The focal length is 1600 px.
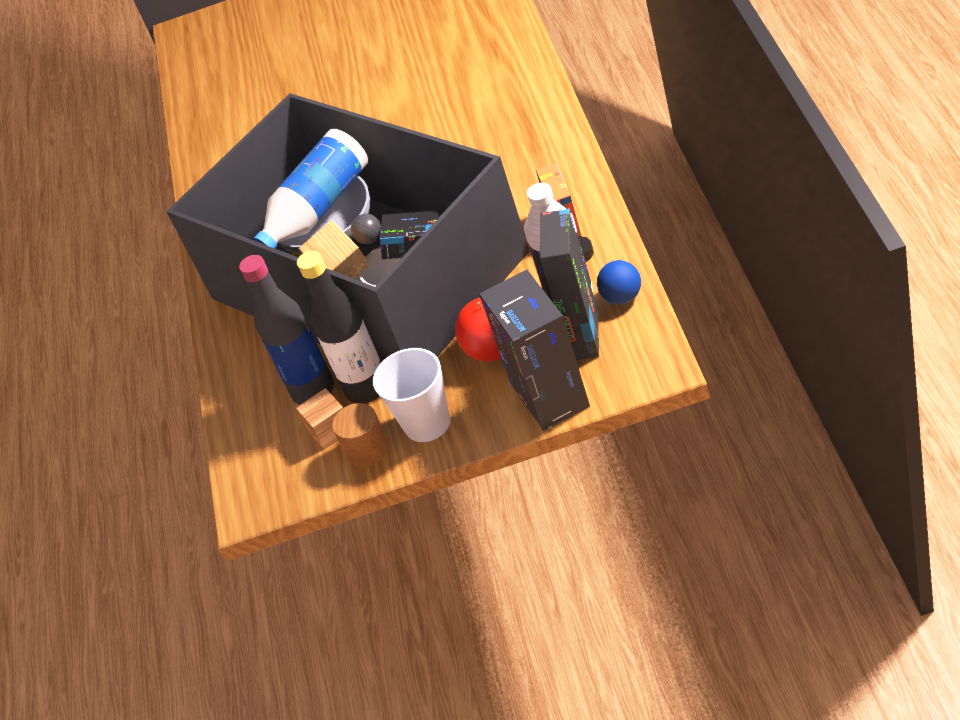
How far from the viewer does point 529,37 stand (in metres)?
2.491

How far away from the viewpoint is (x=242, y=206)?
2238 millimetres

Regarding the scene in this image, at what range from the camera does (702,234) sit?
301.7 centimetres

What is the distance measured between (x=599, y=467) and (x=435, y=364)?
2.687 feet

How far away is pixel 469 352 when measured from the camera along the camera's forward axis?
200.8 centimetres

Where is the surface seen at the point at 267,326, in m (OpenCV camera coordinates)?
(-0.262, -0.041, 1.966)

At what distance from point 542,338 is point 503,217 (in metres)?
0.299

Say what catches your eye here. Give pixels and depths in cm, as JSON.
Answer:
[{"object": "bottle", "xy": [340, 331], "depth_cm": 195.1}, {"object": "cup", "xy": [409, 382], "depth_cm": 198.4}]

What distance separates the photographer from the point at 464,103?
2418mm

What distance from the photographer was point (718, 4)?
7.620 ft

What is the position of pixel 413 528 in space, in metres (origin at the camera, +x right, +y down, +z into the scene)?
(-0.113, 0.286, 2.711)

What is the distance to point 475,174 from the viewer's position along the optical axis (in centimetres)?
209.4

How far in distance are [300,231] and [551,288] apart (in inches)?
15.42

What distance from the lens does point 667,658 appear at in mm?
2419

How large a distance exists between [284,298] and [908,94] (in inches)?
65.29

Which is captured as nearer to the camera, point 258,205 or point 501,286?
point 501,286

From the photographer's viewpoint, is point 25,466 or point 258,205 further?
point 25,466

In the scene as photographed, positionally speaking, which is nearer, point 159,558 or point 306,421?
point 306,421
